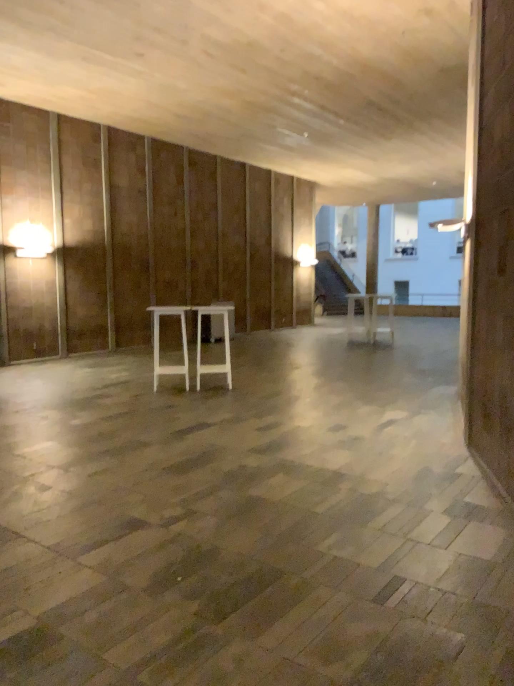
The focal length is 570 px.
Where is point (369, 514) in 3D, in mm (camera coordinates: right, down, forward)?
(732, 1140, 3775)

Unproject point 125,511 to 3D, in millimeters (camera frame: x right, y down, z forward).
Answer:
(-883, 1139, 3832)

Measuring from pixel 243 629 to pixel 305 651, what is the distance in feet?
0.99

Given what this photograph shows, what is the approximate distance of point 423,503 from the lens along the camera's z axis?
3.93 metres

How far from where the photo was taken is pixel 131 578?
118 inches

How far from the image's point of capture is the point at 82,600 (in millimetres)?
2803

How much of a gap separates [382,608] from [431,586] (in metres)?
0.34

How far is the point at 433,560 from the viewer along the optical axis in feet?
10.4

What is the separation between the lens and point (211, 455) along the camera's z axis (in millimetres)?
4984

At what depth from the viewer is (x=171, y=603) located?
2777 millimetres

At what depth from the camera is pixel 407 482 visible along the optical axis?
432cm

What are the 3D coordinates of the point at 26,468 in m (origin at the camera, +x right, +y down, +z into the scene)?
(-1.89, 1.05, 4.70)

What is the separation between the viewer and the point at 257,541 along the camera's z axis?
3.41 m

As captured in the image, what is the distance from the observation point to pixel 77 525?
3.64m
